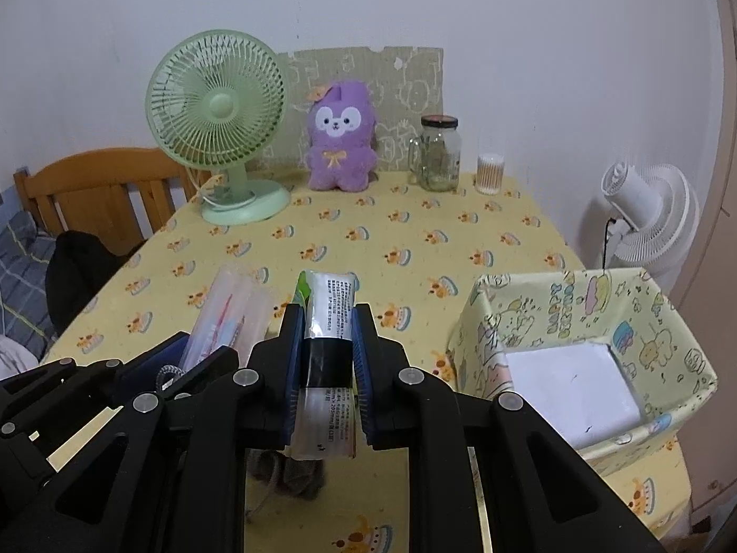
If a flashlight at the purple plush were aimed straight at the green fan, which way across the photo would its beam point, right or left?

left

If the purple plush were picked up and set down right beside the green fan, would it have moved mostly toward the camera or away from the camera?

toward the camera

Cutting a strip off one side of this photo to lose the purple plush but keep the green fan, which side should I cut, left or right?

right

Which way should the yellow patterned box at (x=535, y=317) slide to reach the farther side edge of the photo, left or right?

left

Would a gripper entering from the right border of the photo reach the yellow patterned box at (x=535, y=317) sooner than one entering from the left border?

yes

